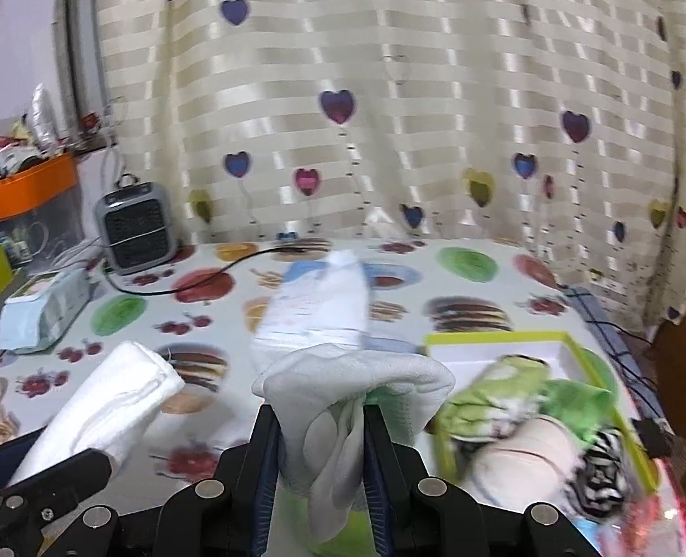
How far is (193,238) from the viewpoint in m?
0.665

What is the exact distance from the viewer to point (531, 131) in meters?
0.555

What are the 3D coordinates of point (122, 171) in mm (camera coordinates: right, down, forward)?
(-380, -201, 560)

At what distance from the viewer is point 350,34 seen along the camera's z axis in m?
0.517

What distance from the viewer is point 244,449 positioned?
0.089m

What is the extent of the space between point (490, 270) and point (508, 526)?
1.510 feet

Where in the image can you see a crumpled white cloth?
(349,396)

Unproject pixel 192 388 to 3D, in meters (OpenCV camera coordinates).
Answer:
(-0.136, 0.099, 0.311)

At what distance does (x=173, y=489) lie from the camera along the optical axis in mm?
218

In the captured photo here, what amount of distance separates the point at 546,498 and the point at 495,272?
0.365 metres

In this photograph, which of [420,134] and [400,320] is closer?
[400,320]

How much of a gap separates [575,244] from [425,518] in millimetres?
805

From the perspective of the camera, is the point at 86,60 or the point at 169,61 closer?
the point at 169,61

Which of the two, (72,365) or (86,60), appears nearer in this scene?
(72,365)

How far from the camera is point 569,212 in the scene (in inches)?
26.24

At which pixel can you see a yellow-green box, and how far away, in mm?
(568, 347), 313 mm

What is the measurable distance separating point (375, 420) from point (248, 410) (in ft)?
0.715

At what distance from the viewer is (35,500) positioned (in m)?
0.073

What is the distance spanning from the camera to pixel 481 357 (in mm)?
331
